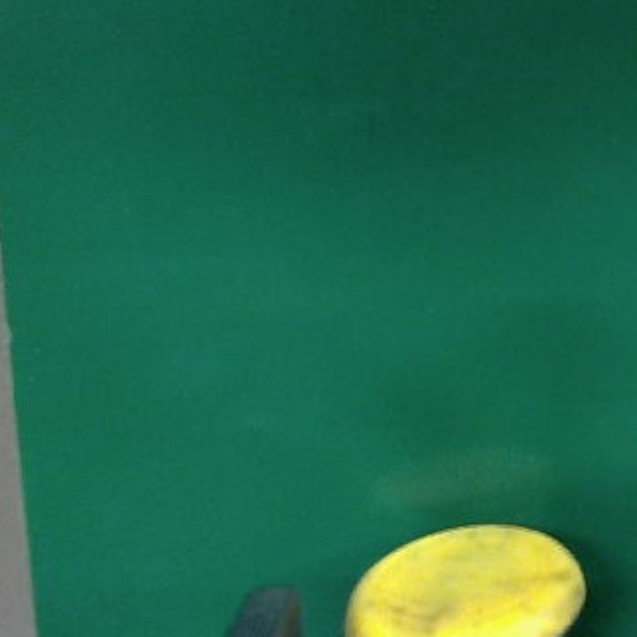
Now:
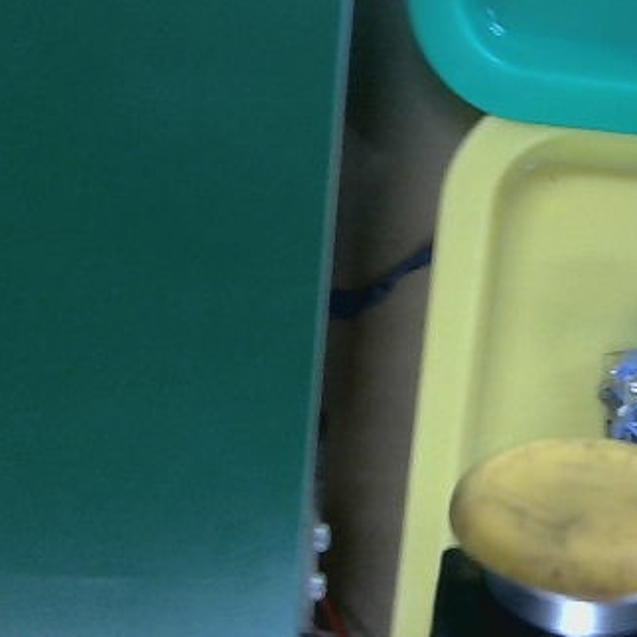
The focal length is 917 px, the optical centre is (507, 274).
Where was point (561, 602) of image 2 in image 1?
moved
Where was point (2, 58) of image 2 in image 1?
out of view
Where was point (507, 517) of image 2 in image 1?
moved
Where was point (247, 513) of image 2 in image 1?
out of view
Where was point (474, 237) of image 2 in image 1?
out of view
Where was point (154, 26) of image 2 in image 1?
out of view
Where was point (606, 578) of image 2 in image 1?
moved
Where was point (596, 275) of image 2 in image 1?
out of view
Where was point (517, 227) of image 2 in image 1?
out of view
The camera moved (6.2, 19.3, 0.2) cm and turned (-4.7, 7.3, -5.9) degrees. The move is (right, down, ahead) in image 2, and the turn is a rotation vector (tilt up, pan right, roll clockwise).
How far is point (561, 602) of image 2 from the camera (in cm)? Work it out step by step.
Match in image 1: it moved, so can't triangulate
Depth ≈ 12.6 cm
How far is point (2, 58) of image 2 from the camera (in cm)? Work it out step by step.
Match in image 1: out of view, so can't triangulate
Depth ≈ 19.2 cm
